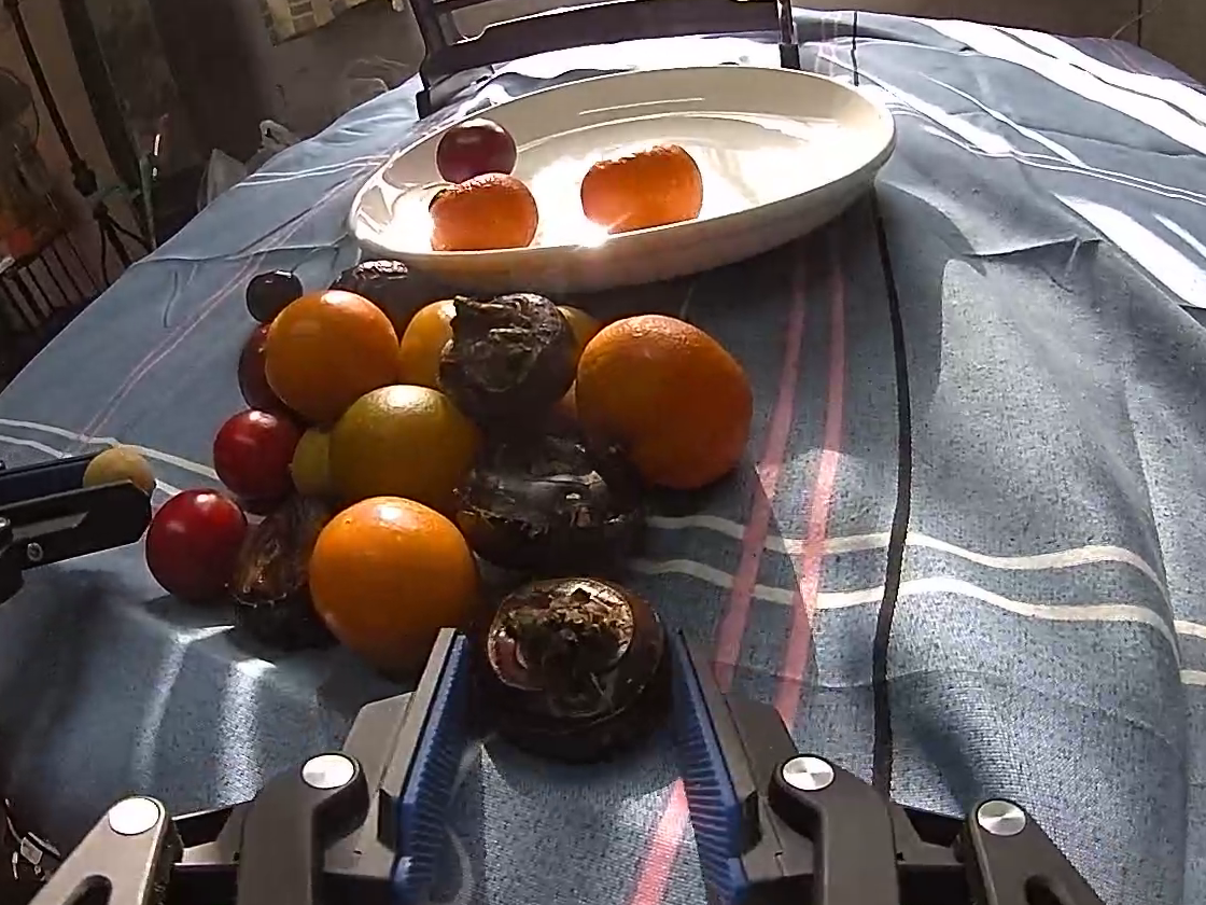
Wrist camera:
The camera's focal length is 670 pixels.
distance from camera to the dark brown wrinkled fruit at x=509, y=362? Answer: 150 mm
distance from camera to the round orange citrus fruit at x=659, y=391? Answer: 140 mm
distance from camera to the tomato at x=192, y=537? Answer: 159 mm
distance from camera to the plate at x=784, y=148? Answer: 287 mm
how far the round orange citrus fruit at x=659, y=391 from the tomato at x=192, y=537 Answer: 128 mm
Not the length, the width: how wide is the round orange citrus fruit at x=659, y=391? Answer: 43 mm
